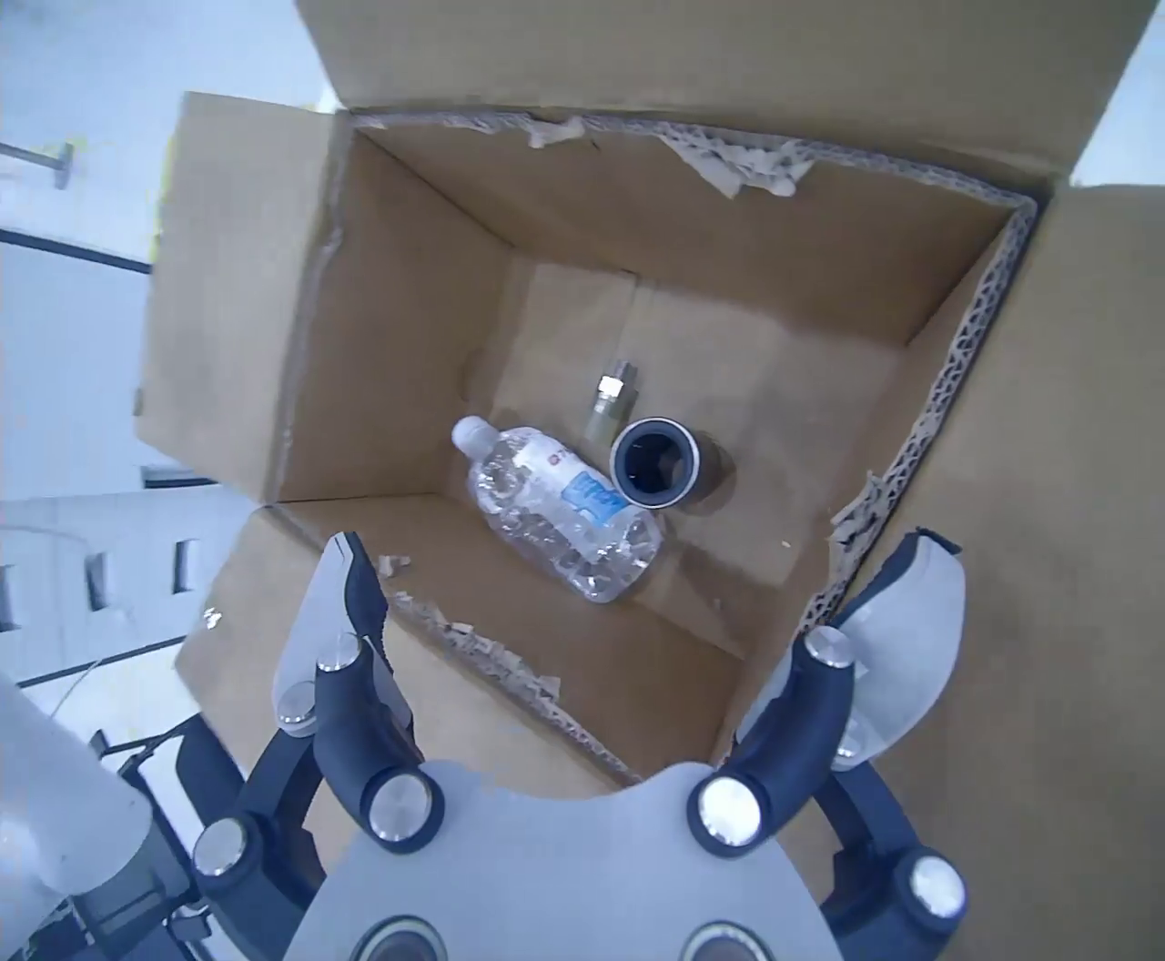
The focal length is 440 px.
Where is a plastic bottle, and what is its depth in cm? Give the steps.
Position in the image: (543, 501)
Endpoints: (452, 432), (641, 573)
Apparent span = √((641 − 452)² + (573 − 432)²) = 236 px
Physical span ≈ 18.1 cm
Distance from the camera = focal length × physical span ÷ apparent span = 440 × 18.1 ÷ 236 = 33.7 cm
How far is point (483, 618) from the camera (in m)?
0.243
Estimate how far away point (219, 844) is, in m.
0.063
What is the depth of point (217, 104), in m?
0.246
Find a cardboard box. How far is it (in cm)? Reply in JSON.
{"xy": [378, 275], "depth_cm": 27.5}
